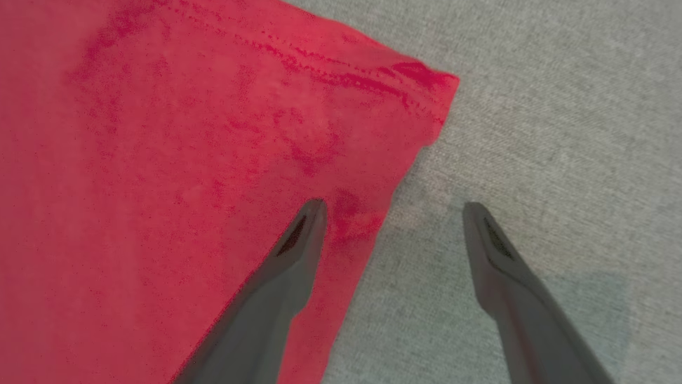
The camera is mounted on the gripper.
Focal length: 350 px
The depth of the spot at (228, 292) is 5.2 inches.
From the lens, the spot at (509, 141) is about 4.6 inches away.
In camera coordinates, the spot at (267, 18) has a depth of 4.8 inches.
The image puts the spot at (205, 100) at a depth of 5.1 inches.
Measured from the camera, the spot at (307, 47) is 4.8 inches away.
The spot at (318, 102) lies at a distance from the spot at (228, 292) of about 3.0 inches.
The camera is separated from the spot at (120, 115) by 5.2 inches.
